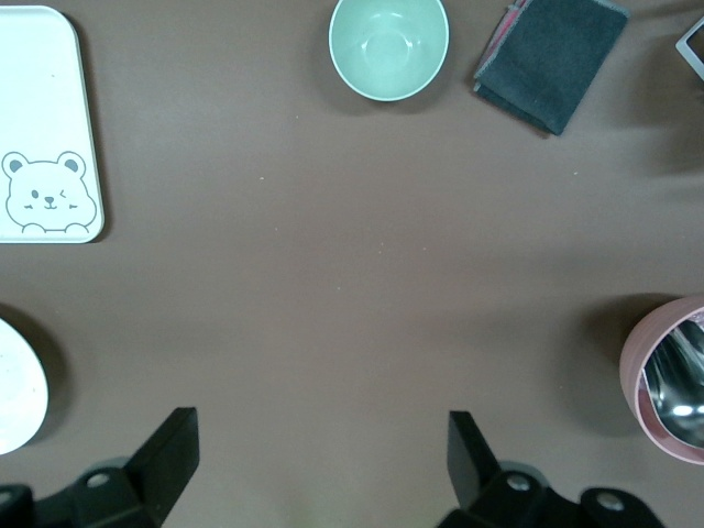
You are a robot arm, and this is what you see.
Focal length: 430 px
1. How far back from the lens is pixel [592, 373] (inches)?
Around 21.7 inches.
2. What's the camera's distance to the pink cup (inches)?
Around 19.0 inches.
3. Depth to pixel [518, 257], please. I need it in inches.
Around 20.5 inches.
